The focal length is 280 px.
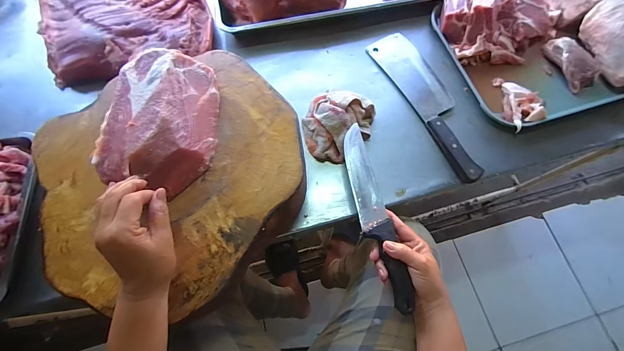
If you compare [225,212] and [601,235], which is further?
[601,235]

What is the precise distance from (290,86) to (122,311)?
1.543 feet

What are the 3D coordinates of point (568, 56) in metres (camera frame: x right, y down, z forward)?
(0.512, -0.237, 0.566)

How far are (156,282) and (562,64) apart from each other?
0.801 metres

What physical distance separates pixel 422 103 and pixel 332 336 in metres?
0.473

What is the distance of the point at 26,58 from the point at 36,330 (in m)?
0.984

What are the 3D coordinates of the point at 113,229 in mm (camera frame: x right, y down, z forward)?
(-209, 57, 302)

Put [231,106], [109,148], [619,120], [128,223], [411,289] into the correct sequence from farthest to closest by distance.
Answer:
[619,120]
[231,106]
[411,289]
[109,148]
[128,223]

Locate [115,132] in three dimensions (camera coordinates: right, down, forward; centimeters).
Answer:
(-25.9, -5.7, 37.6)

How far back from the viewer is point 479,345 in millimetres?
1062

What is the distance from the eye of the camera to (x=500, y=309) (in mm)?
1122

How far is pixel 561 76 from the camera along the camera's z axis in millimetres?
578

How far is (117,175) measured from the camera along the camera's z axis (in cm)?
36.5

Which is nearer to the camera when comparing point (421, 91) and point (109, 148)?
point (109, 148)

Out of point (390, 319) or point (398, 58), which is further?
point (398, 58)

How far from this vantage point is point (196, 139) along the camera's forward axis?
0.415 meters

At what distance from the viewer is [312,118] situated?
54.4cm

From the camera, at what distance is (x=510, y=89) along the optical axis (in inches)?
22.19

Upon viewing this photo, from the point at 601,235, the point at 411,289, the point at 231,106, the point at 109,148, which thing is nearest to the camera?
the point at 109,148

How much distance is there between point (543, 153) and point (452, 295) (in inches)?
30.97

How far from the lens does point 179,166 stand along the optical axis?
0.405 m

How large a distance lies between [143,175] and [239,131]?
5.94 inches

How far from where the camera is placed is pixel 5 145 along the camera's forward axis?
1.694 feet
